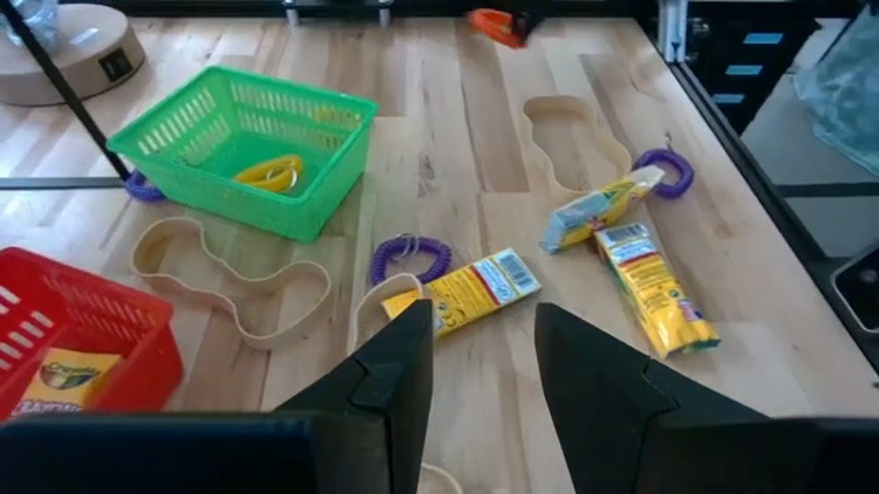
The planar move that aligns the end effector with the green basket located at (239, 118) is 185mm to the left and 32mm up.
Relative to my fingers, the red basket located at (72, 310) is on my left.
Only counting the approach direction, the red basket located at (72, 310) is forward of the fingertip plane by 131mm.
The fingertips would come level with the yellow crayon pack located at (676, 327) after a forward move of 129mm.
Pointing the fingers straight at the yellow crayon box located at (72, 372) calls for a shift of 207mm to the left and 85mm down.
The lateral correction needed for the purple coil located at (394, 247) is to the left.
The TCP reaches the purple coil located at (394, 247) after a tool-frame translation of 44mm to the left, 48mm down and 195mm forward.
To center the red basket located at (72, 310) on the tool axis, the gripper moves 226mm to the left and 65mm down.
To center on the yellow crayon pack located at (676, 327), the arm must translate right.
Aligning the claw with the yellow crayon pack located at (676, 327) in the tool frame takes 124mm to the right and 73mm down.
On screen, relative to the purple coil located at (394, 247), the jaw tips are lower.
